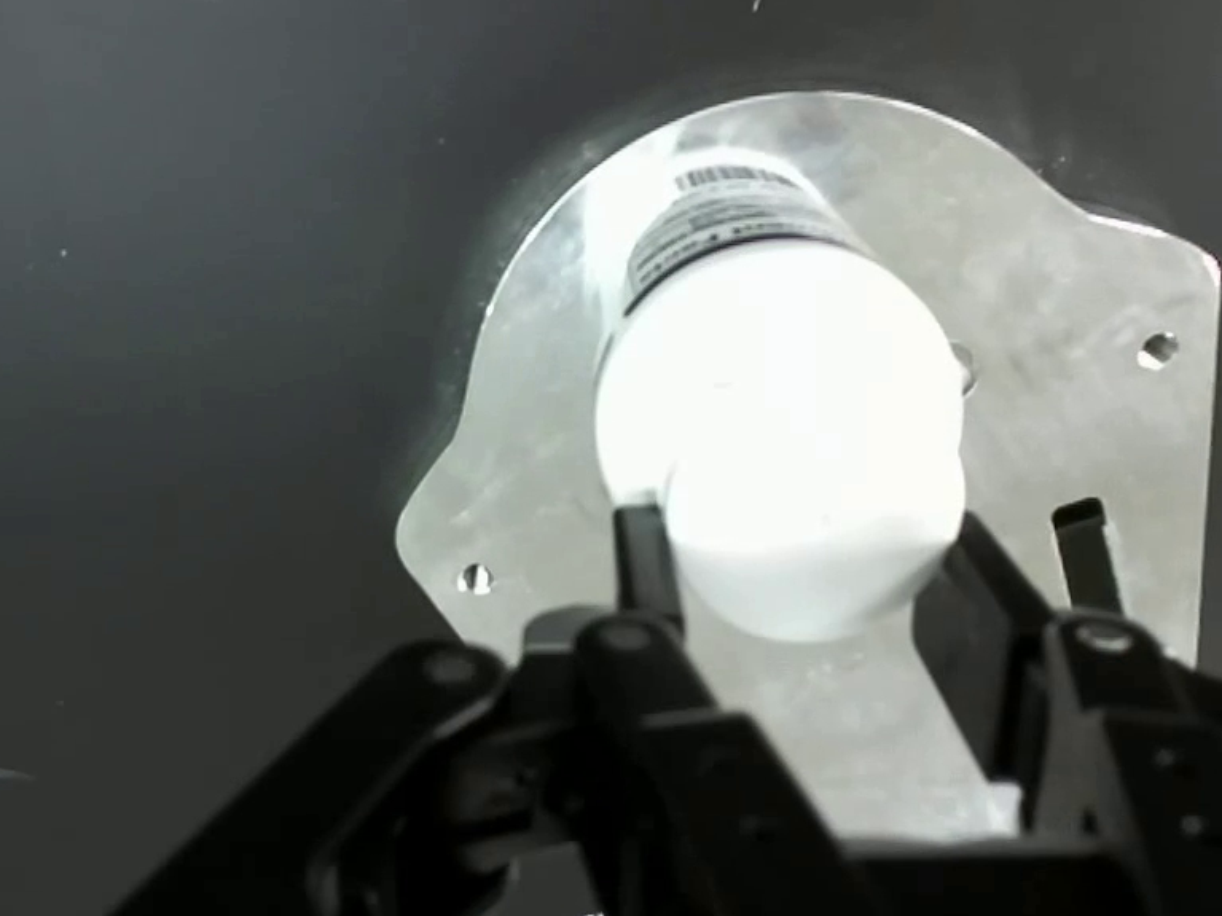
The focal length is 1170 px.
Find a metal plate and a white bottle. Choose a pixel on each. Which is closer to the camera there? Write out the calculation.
Metal plate: pixel (1057, 284), depth ≈ 24.8 cm
White bottle: pixel (781, 371), depth ≈ 16.2 cm
Comparison: 16.2 < 24.8
Closer: white bottle
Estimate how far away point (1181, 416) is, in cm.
26.1
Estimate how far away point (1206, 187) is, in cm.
26.0
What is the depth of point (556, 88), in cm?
24.8
